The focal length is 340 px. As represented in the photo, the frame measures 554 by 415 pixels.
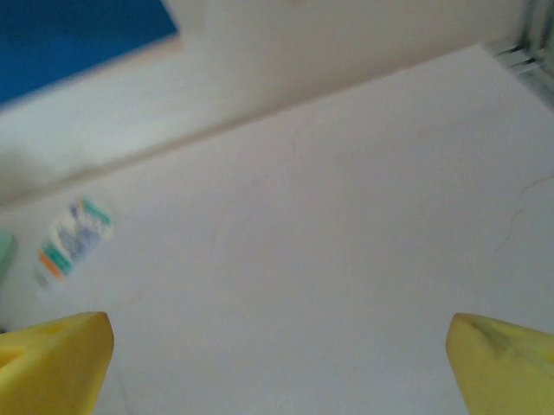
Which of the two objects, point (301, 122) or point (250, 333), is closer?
point (250, 333)

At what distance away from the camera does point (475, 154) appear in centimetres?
30.7

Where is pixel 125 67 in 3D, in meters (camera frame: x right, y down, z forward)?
(-0.183, -0.171, 0.413)

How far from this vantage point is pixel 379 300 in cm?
25.9

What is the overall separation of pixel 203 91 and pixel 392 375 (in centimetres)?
38.2

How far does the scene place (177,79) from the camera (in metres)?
0.429

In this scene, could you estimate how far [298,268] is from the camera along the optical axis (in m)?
0.299

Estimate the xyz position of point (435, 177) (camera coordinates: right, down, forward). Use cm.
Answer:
(14.6, -2.7, 30.7)

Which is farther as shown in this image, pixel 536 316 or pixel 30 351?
pixel 536 316

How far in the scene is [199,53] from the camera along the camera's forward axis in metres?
0.406

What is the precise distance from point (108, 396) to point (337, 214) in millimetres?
253

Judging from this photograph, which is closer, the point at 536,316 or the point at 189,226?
the point at 536,316

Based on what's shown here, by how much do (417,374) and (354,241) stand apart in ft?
0.370

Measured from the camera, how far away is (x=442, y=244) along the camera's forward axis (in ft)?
0.880

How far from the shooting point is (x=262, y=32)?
15.46 inches

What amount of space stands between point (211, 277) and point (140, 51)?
11.06 inches

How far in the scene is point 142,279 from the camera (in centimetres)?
35.1

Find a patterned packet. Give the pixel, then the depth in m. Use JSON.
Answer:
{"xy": [71, 242], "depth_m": 0.414}
